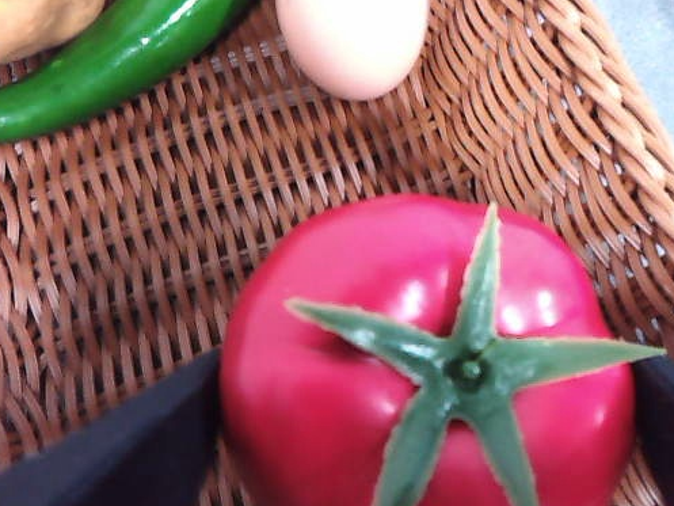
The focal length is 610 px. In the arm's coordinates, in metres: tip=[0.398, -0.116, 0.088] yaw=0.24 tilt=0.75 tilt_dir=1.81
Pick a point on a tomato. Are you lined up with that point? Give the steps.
Tomato: pixel (426, 371)
Where the gripper would land if it went straight down: (434, 363)
Error right in the image ≈ -0.001 m
Error up in the image ≈ -0.006 m
Image right, in the arm's axes = (cos(yaw), sin(yaw)) = (cos(0.24), sin(0.24)) = (0.971, 0.238)
Image up, in the arm's axes = (-sin(yaw), cos(yaw)) = (-0.238, 0.971)
Move = error right * image right + error up * image up = -0.001 * (0.971, 0.238) + (-0.006) * (-0.238, 0.971) = (0.000, -0.006) m
Goal = tip + move = (0.398, -0.116) + (0.000, -0.006) = (0.398, -0.122) m
Distance to move = sqrt(0.000^2 + (-0.006)^2) = 0.006 m
Lined up (within 0.02 m)? 0.006 < 0.02, so yes
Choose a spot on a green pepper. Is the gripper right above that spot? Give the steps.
Green pepper: pixel (148, 4)
Where the gripper would land if it went straight down: (434, 363)
Error right in the image ≈ -0.081 m
Error up in the image ≈ 0.104 m
Image right, in the arm's axes = (cos(yaw), sin(yaw)) = (cos(0.24), sin(0.24)) = (0.971, 0.238)
Image up, in the arm's axes = (-sin(yaw), cos(yaw)) = (-0.238, 0.971)
Move = error right * image right + error up * image up = -0.081 * (0.971, 0.238) + 0.104 * (-0.238, 0.971) = (-0.103, 0.082) m
Goal = tip + move = (0.398, -0.116) + (-0.103, 0.082) = (0.295, -0.034) m
Distance to move = sqrt((-0.103)^2 + 0.082^2) = 0.132 m
Lined up (within 0.02 m)? 0.132 >= 0.02, so no
